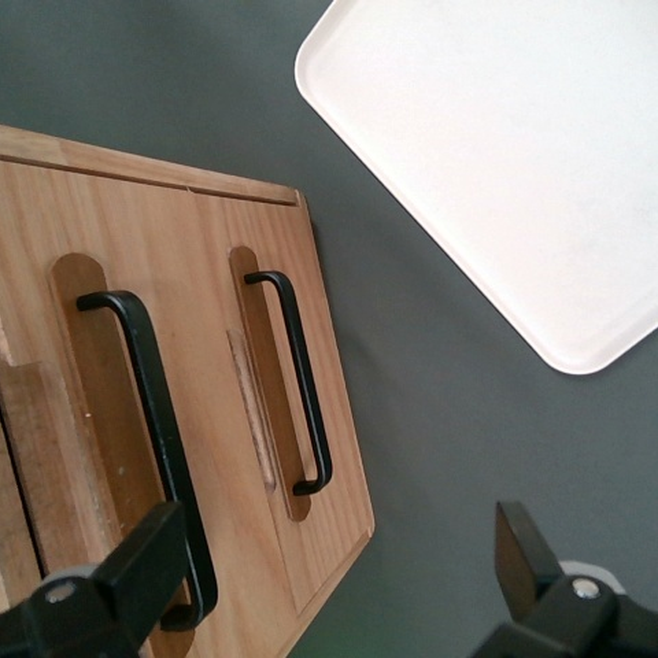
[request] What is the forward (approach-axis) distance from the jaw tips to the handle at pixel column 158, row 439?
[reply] Approximately 8.8 centimetres
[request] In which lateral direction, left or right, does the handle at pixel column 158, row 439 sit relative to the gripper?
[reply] Left
